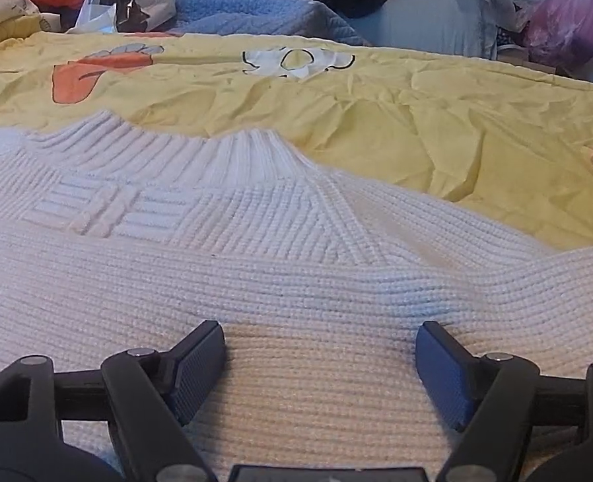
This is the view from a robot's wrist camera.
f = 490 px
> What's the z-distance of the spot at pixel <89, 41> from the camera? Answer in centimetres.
53.8 centimetres.
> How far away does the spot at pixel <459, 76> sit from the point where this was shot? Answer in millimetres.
394 millimetres.
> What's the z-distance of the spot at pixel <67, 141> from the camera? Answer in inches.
11.1 inches.
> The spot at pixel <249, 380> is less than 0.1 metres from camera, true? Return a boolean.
False
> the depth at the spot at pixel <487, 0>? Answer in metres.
1.399 metres.
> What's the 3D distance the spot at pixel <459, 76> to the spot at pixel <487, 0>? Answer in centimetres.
129.0 centimetres.
